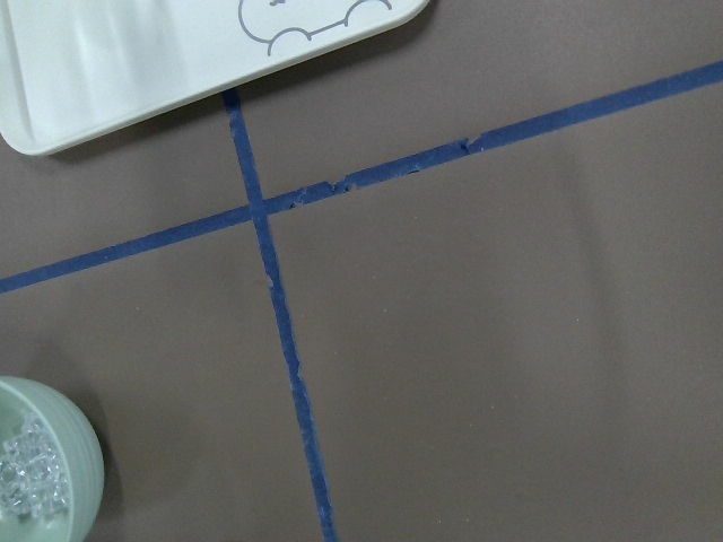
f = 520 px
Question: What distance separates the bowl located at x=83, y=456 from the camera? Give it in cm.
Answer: 31.3 cm

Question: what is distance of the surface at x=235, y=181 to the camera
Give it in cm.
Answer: 32.8 cm

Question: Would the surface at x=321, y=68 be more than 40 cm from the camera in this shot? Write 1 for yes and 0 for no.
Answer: 0

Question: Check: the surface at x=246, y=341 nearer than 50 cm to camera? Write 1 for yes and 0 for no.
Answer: 1

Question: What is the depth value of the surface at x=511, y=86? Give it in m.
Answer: 0.286 m

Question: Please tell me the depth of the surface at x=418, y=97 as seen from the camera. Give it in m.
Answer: 0.299 m

